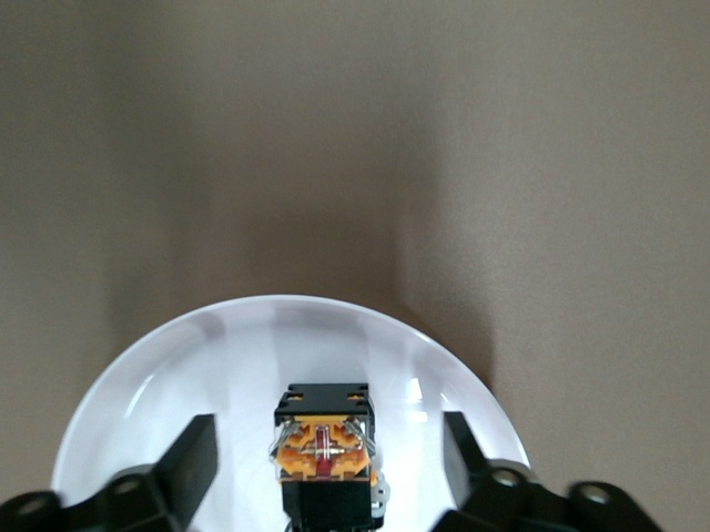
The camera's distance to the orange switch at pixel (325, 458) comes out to 0.141 m.
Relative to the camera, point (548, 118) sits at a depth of 0.156 m.
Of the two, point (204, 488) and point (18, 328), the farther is point (18, 328).
